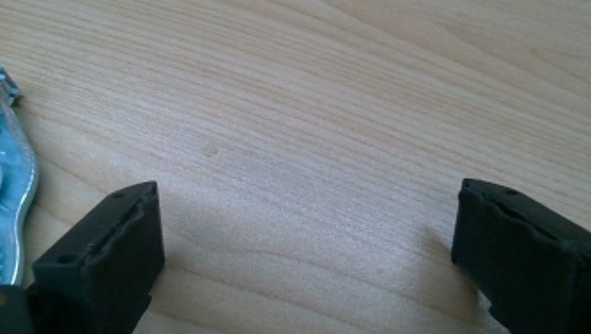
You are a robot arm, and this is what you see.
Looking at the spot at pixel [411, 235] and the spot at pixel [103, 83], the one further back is the spot at pixel [103, 83].
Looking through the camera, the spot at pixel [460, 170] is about 12 cm away.
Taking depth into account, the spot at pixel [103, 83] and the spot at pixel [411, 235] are 11 cm apart.
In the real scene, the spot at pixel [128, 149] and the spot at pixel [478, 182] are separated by 10 cm, point to point.
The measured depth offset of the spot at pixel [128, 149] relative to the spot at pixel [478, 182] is 3 cm.
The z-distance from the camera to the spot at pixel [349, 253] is 11 cm.
